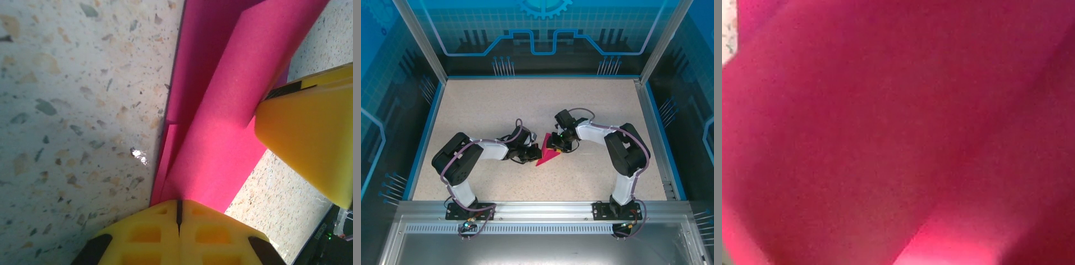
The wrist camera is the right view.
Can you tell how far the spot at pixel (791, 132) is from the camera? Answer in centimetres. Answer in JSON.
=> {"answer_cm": 9.0}
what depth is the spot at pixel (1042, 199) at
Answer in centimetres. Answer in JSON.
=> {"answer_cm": 8.1}
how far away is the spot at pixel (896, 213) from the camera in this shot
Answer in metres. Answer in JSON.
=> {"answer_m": 0.089}
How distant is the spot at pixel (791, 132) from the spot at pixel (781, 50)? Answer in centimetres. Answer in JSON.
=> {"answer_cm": 1.5}
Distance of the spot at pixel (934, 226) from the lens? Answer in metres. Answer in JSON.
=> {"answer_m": 0.093}
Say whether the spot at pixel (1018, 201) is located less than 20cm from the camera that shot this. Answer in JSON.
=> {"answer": true}
